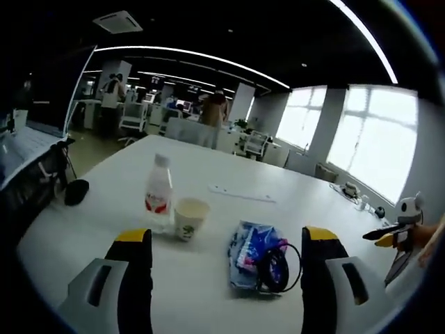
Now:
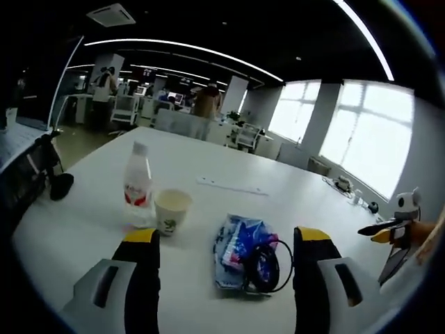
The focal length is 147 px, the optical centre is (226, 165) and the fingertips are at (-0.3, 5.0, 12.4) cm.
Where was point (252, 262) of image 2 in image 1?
[264, 264]
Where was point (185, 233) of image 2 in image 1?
[202, 238]
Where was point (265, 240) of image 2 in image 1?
[275, 244]
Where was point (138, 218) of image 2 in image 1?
[156, 225]
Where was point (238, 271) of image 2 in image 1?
[252, 272]
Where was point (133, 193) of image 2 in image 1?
[154, 201]
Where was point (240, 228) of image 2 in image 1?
[252, 234]
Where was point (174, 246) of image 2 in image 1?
[191, 251]
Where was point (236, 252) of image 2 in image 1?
[249, 255]
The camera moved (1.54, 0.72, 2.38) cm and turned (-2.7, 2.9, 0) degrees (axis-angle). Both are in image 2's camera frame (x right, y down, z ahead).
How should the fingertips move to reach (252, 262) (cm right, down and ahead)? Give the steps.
Match in image 1: (264, 264)
Lens distortion: too large to triangulate
Estimated depth ≈ 19.7 cm
Right of the camera ≈ 4.2 cm
Down from the camera ≈ 15.7 cm
From the fingertips = (right, down, depth) − fingertips = (4.2, 15.7, 19.7) − (-0.3, 5.0, 12.4) = (4.5, 10.7, 7.3) cm
Between the fingers? no
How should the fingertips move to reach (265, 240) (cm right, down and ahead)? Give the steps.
Match in image 1: (275, 244)
Lens distortion: too large to triangulate
Estimated depth ≈ 29.0 cm
Right of the camera ≈ 8.7 cm
Down from the camera ≈ 16.8 cm
From the fingertips = (right, down, depth) − fingertips = (8.7, 16.8, 29.0) − (-0.3, 5.0, 12.4) = (9.0, 11.8, 16.6) cm
Between the fingers? no
